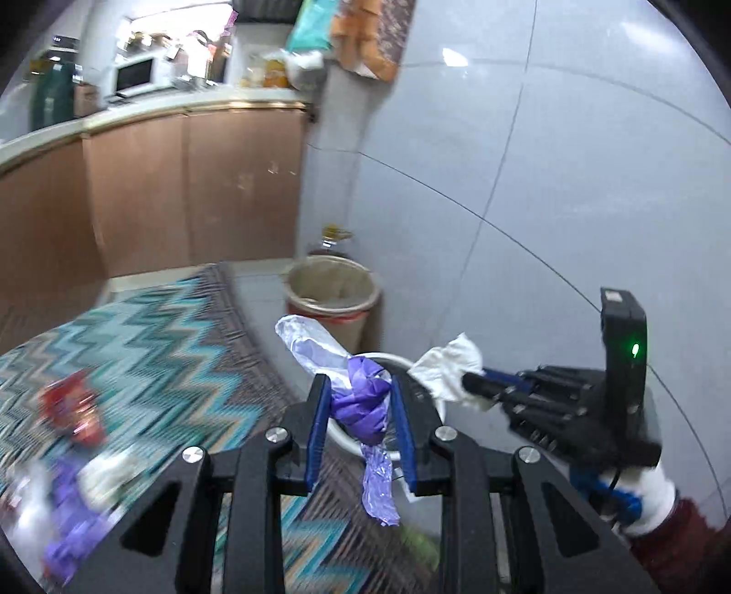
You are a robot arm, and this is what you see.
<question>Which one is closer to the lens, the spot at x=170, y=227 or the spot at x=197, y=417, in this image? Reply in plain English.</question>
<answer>In this photo, of the spot at x=170, y=227 and the spot at x=197, y=417, the one closer to the camera is the spot at x=197, y=417.</answer>
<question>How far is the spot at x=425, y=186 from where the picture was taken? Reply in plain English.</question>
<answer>The distance from the camera to the spot at x=425, y=186 is 57.0 centimetres.</answer>
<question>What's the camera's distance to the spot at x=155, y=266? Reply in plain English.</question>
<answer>Measured from the camera, the spot at x=155, y=266 is 96.7 centimetres away.</answer>
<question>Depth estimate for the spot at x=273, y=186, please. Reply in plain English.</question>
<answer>Seen from the camera, the spot at x=273, y=186 lies at a depth of 98.6 centimetres.</answer>
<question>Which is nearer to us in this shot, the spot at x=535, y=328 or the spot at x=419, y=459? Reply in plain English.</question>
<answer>Depth-wise, of the spot at x=535, y=328 and the spot at x=419, y=459, the nearer is the spot at x=419, y=459.</answer>
